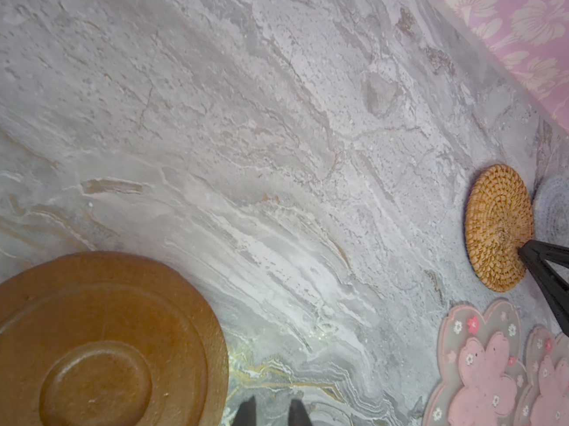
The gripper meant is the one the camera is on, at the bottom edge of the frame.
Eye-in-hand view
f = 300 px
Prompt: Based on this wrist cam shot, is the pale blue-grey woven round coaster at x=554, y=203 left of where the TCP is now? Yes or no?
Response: No.

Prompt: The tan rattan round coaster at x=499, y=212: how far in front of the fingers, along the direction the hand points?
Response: Approximately 18.3 cm.

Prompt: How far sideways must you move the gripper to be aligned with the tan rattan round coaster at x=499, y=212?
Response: Right by 20.4 cm.

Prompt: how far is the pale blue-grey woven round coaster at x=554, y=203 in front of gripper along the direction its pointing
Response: Approximately 23.0 cm.

